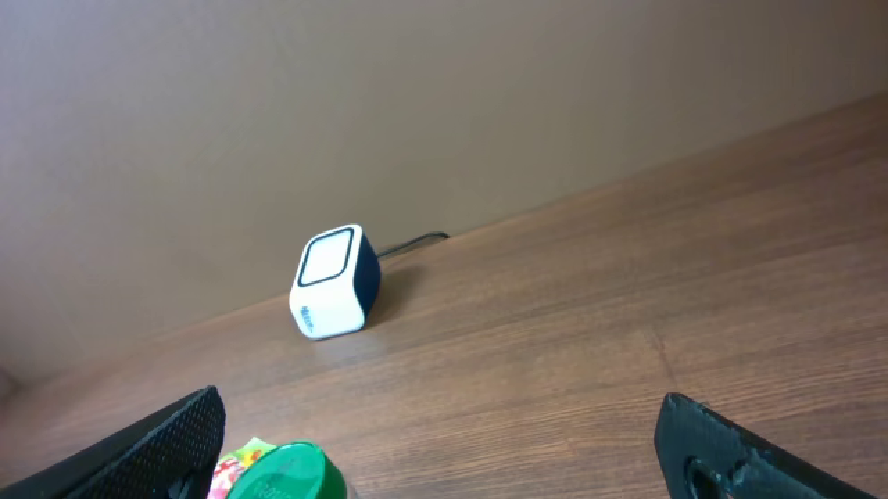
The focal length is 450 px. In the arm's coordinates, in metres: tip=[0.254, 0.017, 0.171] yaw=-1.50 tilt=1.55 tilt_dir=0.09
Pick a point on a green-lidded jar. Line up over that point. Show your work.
Green-lidded jar: pixel (294, 473)
Going straight down, the gripper lands: below the picture
Error right in the picture: about -0.126 m
Error up in the picture: about 0.090 m
Picture right, in the arm's axes = (cos(yaw), sin(yaw)) = (cos(-1.50), sin(-1.50)) = (0.071, -0.997)
Picture up, in the arm's axes = (-sin(yaw), cos(yaw)) = (0.997, 0.071)
Move = error right * picture right + error up * picture up = -0.126 * (0.071, -0.997) + 0.090 * (0.997, 0.071) = (0.081, 0.132) m
Goal = tip + move = (0.254, 0.017) + (0.081, 0.132) = (0.335, 0.149) m
Distance to move = sqrt(0.081^2 + 0.132^2) = 0.155 m
Lined up before moving (within 0.02 m)? 0.155 >= 0.02, so no
